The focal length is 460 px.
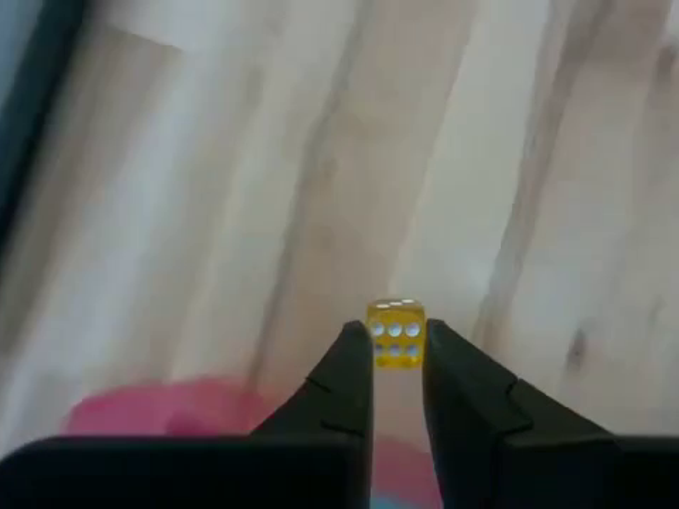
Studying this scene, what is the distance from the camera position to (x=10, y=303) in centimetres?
22.7

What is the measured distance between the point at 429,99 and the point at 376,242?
2.83 inches

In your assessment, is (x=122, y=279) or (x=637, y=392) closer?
(x=637, y=392)

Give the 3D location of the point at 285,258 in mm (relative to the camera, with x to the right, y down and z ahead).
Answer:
(-25, 2, 216)

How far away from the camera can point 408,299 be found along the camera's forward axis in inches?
8.25

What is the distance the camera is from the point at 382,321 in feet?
0.322

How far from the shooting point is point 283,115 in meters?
0.220

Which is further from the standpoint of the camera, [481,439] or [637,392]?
[637,392]

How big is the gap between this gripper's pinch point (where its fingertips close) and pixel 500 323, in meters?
0.113

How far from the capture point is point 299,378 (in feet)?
0.697

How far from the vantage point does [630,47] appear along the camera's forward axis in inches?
8.15

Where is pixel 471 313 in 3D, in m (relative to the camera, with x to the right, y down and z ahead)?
(0.060, 0.027, 0.207)

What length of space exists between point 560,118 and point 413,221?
83mm

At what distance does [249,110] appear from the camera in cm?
22.2

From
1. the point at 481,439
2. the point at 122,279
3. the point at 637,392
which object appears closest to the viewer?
the point at 481,439

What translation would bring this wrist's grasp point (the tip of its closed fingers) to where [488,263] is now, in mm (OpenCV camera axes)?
(54, -16, 98)

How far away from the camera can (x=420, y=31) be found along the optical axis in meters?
0.217

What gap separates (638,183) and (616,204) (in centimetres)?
1.4

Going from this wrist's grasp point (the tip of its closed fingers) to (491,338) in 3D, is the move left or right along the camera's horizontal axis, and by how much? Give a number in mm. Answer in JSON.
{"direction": "right", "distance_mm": 55}

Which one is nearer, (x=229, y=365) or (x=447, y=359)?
(x=447, y=359)

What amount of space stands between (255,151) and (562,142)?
0.471 ft

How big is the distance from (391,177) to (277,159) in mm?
54

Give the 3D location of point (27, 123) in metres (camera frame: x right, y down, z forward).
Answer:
(-0.148, -0.062, 0.222)

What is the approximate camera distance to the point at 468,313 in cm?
20.7

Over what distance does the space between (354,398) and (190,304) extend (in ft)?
0.549

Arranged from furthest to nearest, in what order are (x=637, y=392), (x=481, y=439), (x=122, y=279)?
(x=122, y=279)
(x=637, y=392)
(x=481, y=439)

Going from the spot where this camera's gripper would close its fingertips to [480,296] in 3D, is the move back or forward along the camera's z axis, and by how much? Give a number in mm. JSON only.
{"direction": "forward", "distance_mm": 98}
